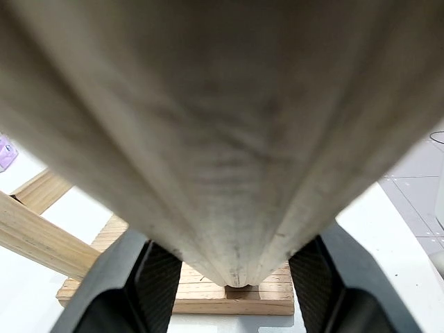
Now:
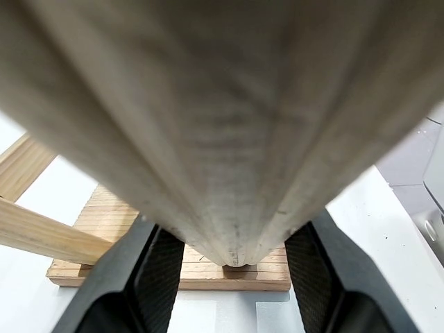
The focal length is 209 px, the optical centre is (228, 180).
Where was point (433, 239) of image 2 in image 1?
out of view
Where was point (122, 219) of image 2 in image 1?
hidden
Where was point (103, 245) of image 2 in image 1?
hidden
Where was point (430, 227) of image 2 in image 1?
out of view
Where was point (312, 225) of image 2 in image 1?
on the gripper
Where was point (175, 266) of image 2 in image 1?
on the gripper
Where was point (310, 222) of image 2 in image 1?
on the gripper
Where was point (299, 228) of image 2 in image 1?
on the gripper
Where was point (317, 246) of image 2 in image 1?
on the gripper
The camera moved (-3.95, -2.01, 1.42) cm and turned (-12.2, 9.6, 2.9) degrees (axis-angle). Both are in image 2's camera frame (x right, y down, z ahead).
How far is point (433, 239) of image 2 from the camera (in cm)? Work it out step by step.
In image 1: out of view, so can't triangulate
Estimated depth ≈ 23.0 cm
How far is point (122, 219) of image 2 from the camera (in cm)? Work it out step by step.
In image 1: hidden, so can't triangulate
Estimated depth ≈ 21.9 cm
